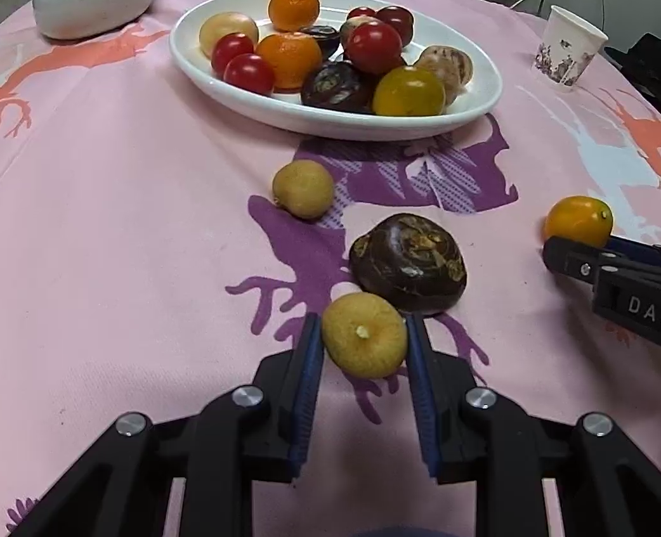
<question>How far is the small tan fruit at [303, 188] from me, looking through this camera?</question>
<answer>Relative to the camera, the small tan fruit at [303, 188] sits at a depth of 16.9cm.</answer>
<question>Is the paper cup at [568, 49] farther from the camera than point [654, 359], or is it the other way around?</question>
<answer>Of the paper cup at [568, 49] and point [654, 359], the one farther from the camera is the paper cup at [568, 49].</answer>
<question>depth from camera for point [490, 370]</question>
<answer>The camera depth at point [490, 370] is 15.0cm.</answer>
